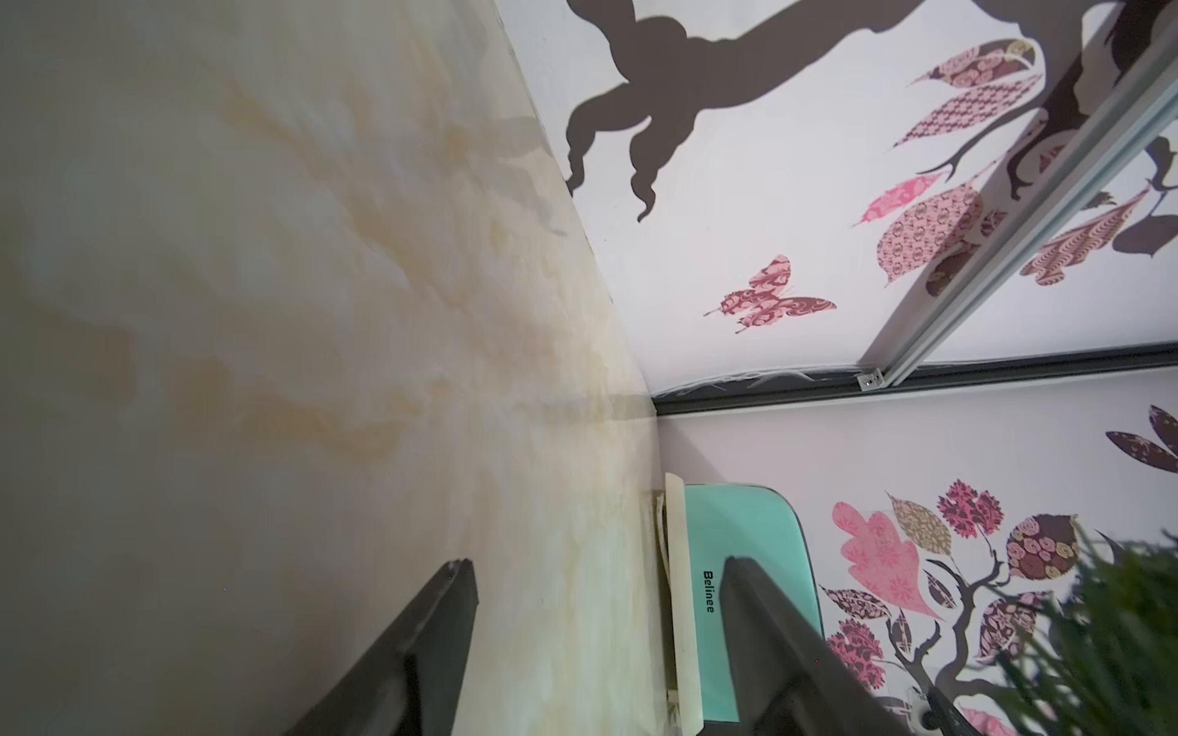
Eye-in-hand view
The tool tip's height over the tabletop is 4.6 cm.
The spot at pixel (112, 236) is 0.0 cm above the tabletop.
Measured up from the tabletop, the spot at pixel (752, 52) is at 14.3 cm.
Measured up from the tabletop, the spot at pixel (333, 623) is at 0.0 cm.
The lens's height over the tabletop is 7.2 cm.
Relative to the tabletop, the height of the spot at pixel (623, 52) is 5.4 cm.
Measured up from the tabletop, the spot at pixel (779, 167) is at 17.9 cm.
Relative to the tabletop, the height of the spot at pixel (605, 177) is 2.1 cm.
